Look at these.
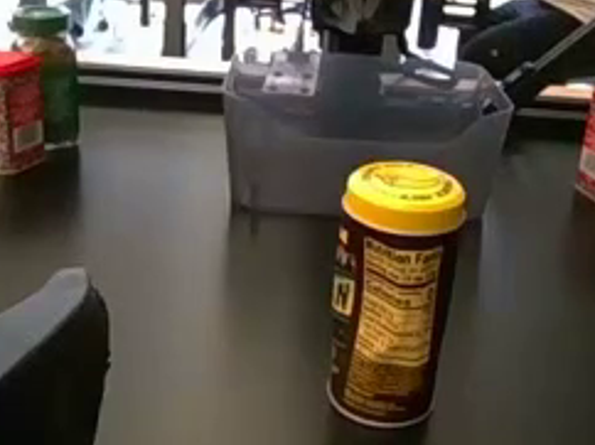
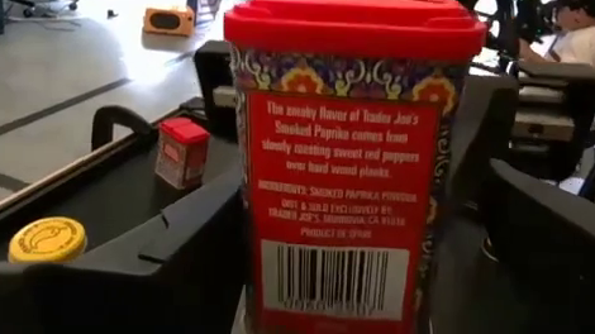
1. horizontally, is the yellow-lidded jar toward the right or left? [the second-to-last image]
right
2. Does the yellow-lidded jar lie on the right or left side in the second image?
left
